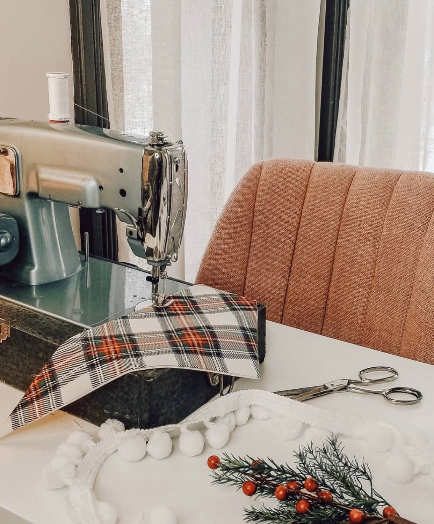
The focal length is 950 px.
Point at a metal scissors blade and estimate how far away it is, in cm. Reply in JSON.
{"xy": [315, 390], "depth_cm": 100.4}
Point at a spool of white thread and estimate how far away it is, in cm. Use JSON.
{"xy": [58, 97], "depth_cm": 107.9}
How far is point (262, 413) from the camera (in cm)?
96.8
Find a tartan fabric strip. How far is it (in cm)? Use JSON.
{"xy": [149, 346], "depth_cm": 95.2}
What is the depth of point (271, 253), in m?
1.336
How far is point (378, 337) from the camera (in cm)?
125.5
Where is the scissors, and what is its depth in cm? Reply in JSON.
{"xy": [358, 388], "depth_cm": 101.9}
